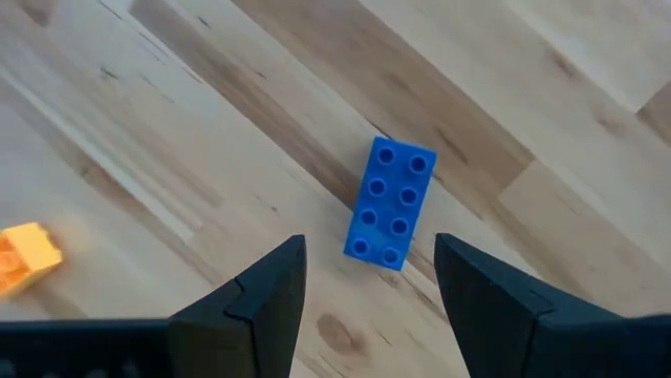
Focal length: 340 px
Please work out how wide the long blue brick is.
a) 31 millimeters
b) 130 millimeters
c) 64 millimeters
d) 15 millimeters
a
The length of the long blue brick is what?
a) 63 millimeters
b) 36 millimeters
a
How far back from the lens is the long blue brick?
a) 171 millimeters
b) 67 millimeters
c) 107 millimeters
a
